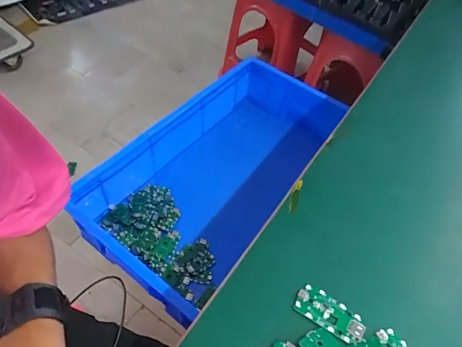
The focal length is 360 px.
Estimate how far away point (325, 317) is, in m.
0.336
